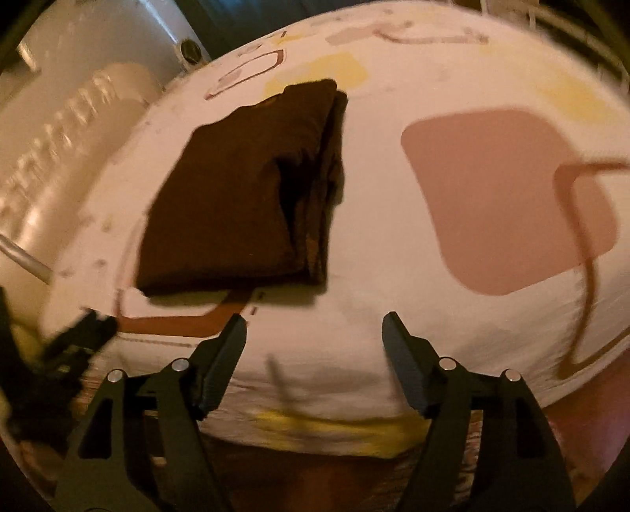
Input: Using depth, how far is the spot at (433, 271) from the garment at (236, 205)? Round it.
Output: roughly 13 centimeters
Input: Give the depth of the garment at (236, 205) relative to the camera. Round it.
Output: It's 16 centimeters away.
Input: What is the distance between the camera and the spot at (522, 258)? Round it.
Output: Approximately 11 centimeters.
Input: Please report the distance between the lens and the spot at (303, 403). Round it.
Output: 13 centimeters.
